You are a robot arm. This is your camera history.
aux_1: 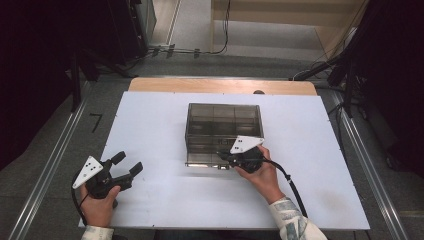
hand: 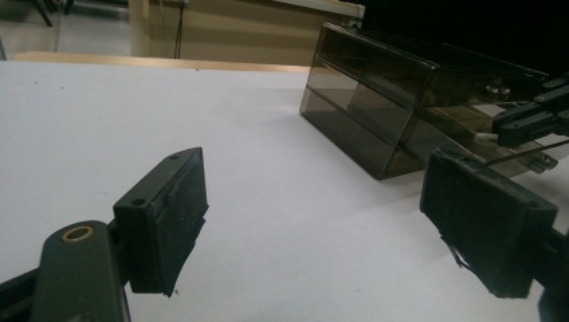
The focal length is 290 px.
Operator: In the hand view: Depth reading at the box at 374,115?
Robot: 26.2 cm or so.
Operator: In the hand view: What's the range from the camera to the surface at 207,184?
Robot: Somewhere near 21.1 cm.
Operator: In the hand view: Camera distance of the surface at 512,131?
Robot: 26.2 cm, roughly.
